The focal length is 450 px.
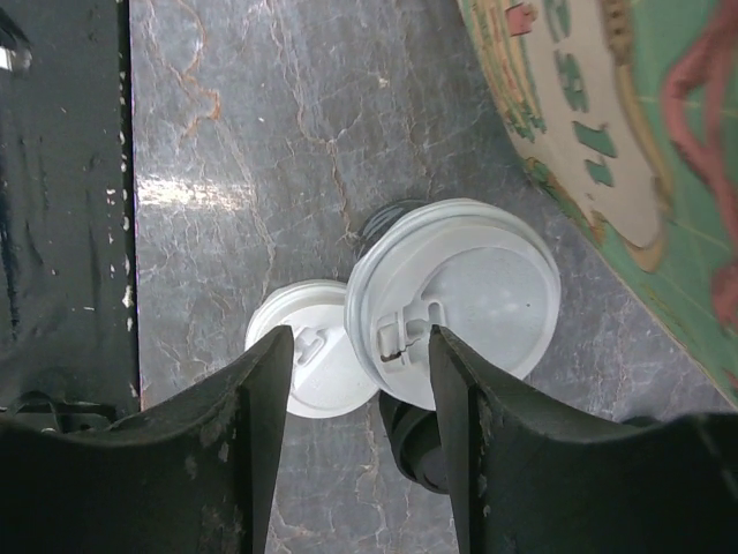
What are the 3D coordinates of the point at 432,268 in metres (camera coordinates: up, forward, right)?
(0.004, 0.166, 0.024)

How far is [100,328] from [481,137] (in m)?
0.244

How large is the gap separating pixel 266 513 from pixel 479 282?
0.108 meters

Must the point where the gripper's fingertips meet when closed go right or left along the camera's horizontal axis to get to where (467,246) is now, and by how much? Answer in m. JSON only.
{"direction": "right", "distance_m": 0.039}

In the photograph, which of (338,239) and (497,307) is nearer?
(497,307)

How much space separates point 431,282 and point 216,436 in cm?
11.1

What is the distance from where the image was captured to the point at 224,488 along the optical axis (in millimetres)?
78

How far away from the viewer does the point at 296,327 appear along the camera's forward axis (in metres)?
0.255

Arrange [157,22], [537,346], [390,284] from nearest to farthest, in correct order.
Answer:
[390,284], [537,346], [157,22]

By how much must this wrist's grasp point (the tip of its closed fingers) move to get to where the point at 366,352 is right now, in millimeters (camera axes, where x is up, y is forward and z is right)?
(-8, 26, 2)

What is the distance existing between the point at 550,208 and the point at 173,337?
24.2 centimetres

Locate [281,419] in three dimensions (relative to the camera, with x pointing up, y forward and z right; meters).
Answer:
(-0.041, 0.131, -0.025)

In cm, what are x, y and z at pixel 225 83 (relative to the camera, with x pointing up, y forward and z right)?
(9.8, 22.6, -7.1)

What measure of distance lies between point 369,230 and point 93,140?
0.150m

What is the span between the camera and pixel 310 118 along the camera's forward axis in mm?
238

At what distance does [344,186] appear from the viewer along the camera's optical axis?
0.253m

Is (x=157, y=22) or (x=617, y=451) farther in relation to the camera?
(x=157, y=22)

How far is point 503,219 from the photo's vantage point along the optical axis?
0.172m

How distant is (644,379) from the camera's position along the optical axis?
337mm

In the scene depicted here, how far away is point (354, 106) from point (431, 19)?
5.9cm

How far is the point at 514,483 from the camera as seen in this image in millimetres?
68

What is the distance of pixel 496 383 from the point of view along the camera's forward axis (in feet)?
0.319

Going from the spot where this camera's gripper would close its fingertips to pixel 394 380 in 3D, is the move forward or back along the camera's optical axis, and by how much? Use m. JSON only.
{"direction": "forward", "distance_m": 0.029}

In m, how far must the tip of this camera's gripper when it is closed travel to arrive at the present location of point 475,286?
0.053

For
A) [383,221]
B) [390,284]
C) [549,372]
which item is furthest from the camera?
[549,372]

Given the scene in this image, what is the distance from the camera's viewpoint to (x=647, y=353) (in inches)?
12.95

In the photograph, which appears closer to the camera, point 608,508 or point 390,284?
point 608,508
